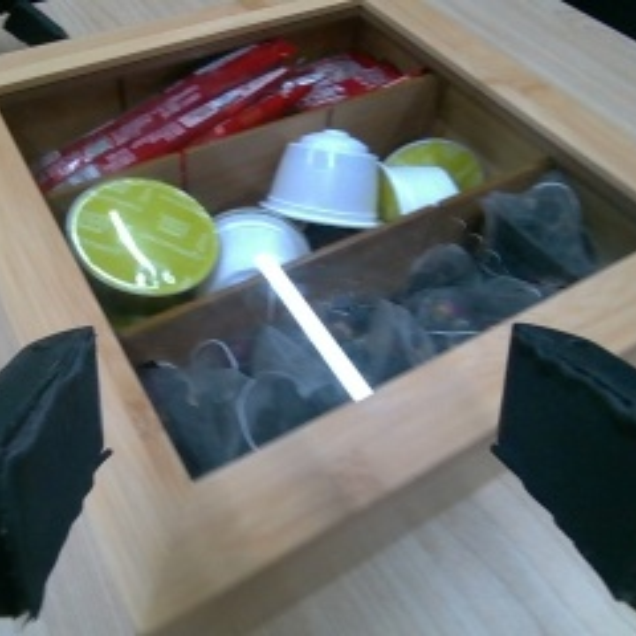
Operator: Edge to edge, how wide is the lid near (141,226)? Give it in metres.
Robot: I'd put it at 0.051 metres.
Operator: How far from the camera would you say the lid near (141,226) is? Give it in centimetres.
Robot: 20.4 centimetres or so.
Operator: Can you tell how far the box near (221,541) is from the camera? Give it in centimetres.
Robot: 13.5 centimetres, roughly.
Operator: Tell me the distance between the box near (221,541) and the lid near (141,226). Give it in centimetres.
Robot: Around 11.4 centimetres, point to point.
